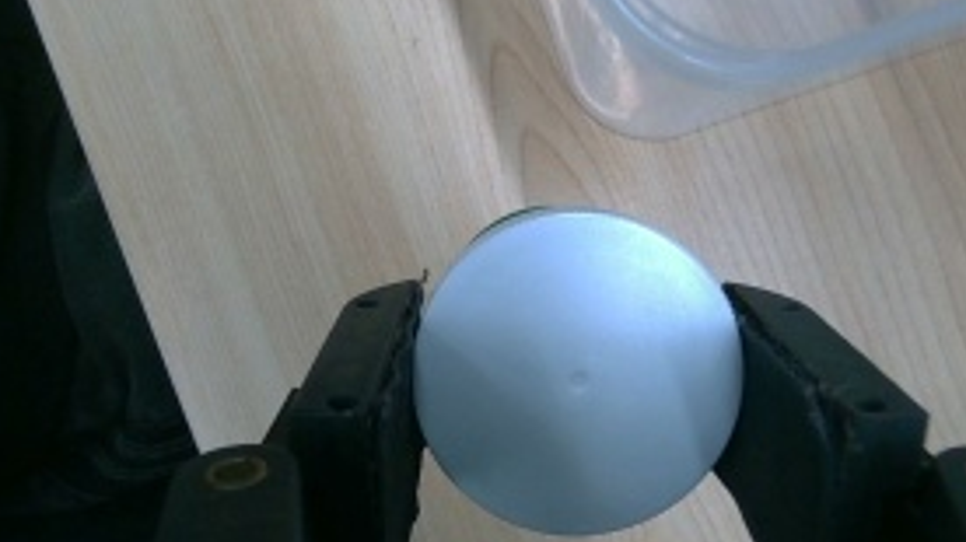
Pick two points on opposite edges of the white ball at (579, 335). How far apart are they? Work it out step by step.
Real span ≈ 3.8 cm
Edge pixels: (579, 211), (579, 536)
Span in pixels = 536 - 211 = 325 px
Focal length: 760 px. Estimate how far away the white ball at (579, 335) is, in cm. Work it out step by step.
Distance from the camera = focal length * real span / span in pixels = 760 * 3.8 / 325 = 8.9 cm
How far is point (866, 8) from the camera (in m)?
0.239
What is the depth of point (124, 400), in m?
0.355
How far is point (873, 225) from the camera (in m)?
0.241
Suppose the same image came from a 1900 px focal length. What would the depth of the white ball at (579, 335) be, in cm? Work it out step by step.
Distance from the camera = focal length * real span / span in pixels = 1900 * 3.8 / 325 = 22.2 cm
